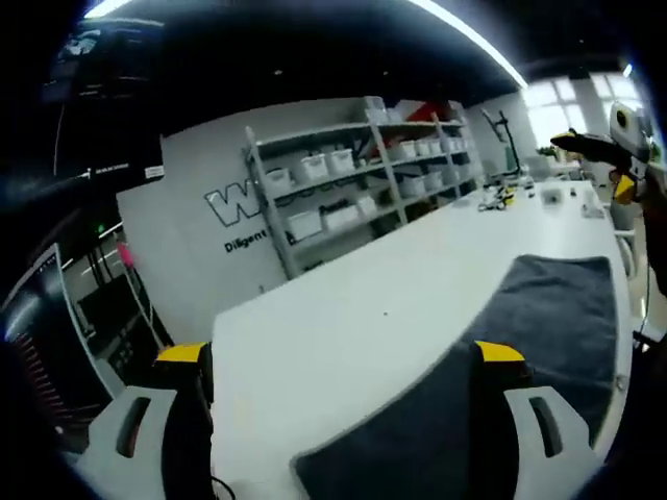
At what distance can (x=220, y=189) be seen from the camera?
2.216m

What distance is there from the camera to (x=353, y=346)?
442mm

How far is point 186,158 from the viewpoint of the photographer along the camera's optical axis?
1.963 m

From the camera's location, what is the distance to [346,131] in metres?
2.411

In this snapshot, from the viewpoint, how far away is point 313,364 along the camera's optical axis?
16.65 inches

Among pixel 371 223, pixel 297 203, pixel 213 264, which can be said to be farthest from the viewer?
pixel 371 223

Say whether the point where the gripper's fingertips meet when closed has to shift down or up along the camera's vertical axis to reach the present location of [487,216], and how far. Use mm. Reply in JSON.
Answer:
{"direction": "up", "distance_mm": 223}

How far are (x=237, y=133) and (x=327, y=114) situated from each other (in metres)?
1.358

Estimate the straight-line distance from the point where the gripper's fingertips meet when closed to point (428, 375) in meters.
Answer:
0.275

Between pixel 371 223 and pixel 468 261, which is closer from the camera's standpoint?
pixel 468 261

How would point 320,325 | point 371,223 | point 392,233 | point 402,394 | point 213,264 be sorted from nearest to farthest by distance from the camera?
point 402,394
point 320,325
point 392,233
point 213,264
point 371,223

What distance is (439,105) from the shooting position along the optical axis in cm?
392.4

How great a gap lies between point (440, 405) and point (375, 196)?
10.447 ft

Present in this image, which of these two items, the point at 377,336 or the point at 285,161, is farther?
the point at 285,161

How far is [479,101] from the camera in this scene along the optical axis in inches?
149.39

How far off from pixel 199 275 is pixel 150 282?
59.5cm

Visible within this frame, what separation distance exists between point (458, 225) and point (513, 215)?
1.013ft

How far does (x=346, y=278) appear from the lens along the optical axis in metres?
0.828

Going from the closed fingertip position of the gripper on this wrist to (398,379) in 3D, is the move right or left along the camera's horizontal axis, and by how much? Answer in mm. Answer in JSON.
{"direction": "right", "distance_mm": 103}

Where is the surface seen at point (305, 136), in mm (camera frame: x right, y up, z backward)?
(-341, 1198, -2129)

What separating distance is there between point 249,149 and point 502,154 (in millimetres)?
5293

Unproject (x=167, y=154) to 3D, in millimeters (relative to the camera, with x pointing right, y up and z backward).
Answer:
(-1968, 1097, -1820)

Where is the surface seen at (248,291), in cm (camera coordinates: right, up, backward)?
(-103.7, -47.9, -240.3)

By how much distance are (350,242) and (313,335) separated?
98.24 inches

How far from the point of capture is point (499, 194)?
112.7cm

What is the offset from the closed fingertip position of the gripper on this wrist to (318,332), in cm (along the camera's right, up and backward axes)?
(-4.7, -16.0, -41.0)

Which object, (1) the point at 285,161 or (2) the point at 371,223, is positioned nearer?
(1) the point at 285,161
